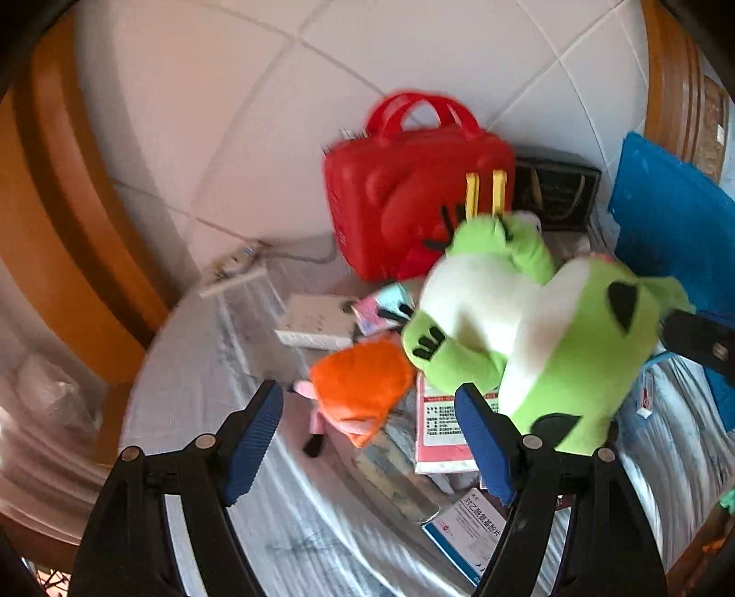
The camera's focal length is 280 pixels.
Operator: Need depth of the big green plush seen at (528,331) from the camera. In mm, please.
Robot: Approximately 132 millimetres.
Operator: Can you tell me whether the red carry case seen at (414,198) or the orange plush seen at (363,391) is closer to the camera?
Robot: The orange plush.
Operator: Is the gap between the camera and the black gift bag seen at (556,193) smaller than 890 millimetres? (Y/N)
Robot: Y.
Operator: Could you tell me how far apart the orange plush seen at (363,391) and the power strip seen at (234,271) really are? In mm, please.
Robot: Approximately 375 millimetres.
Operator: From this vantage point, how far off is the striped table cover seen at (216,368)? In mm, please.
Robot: Approximately 357 millimetres.
